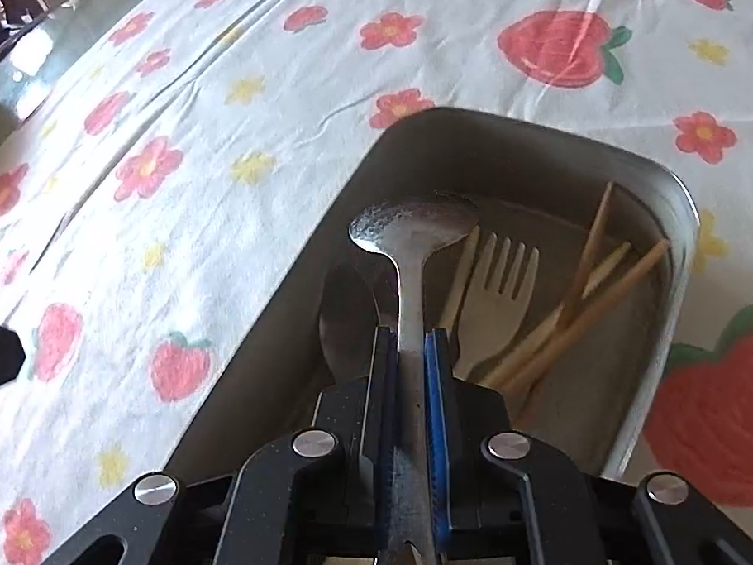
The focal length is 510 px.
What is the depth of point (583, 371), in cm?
18.0
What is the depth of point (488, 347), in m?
0.191
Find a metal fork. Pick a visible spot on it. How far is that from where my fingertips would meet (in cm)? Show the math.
Where the fingertips would meet: at (414, 360), depth ≈ 12.9 cm
Metal fork: at (497, 298), depth ≈ 20.1 cm
Ahead = object depth − fingertip depth = 20.1 − 12.9 = 7.2 cm
Right of the fingertips ≈ 3.4 cm
Down from the fingertips ≈ -0.5 cm
Straight-line distance = √(ahead² + right² + down²) = √(7.2² + 3.4² + (-0.5)²) = 8.0 cm
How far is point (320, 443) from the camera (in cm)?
8.0
